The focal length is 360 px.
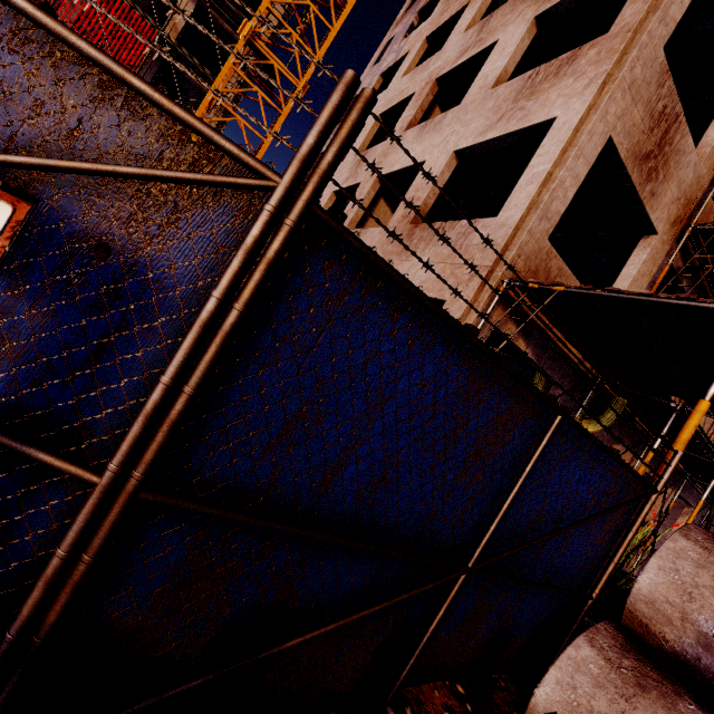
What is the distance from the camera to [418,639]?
2.27 metres

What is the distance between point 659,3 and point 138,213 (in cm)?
965

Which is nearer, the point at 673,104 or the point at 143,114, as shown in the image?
the point at 143,114

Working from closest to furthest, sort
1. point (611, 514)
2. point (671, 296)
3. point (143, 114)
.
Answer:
point (143, 114)
point (611, 514)
point (671, 296)

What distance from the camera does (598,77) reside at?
6.29 meters

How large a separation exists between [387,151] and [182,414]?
46.1 ft

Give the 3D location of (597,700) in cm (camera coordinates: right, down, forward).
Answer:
(163, 233, 242)

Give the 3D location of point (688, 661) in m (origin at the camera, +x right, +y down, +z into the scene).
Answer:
(2.46, 2.25, 2.64)

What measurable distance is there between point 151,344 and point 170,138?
0.67 meters

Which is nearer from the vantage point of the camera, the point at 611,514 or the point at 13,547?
the point at 13,547

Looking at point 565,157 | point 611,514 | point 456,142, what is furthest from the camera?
point 456,142

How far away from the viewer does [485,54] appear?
35.2 ft

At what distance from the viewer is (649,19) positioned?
6.21 m

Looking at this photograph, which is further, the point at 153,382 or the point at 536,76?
the point at 536,76

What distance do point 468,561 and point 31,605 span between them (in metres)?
2.09

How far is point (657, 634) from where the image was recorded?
2812 mm

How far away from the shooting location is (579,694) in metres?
2.48

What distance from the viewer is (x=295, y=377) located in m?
1.40

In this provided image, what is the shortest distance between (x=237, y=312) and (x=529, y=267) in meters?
6.46

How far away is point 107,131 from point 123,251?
0.37 metres

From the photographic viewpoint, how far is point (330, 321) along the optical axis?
55.2 inches

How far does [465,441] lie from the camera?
1954 mm

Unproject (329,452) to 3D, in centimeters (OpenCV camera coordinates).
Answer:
(-12, 42, 157)
